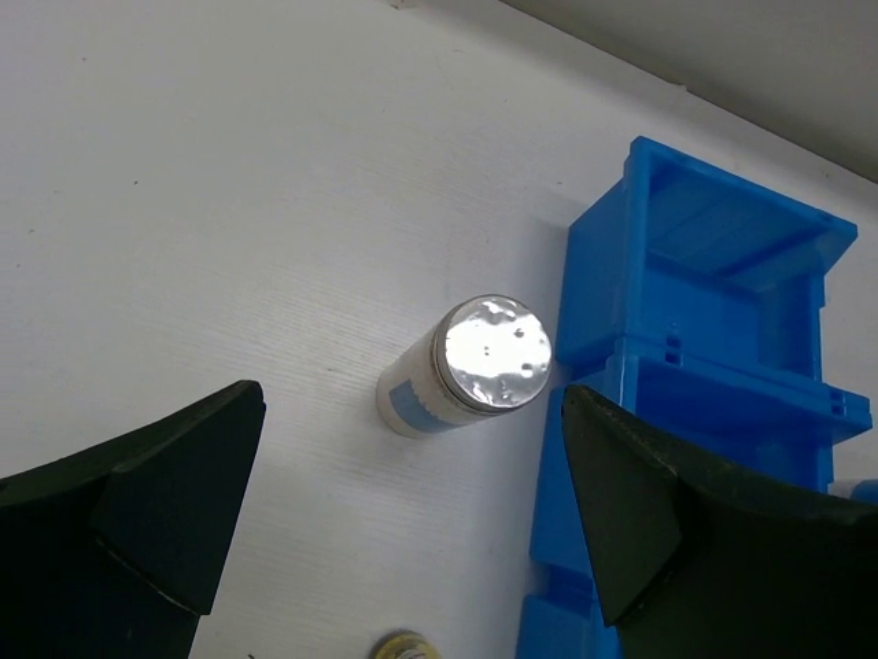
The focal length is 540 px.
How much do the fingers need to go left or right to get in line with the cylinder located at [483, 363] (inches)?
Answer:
Estimate: 1.2 in to the right.
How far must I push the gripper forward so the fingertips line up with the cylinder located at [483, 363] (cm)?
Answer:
Close to 7.1 cm.
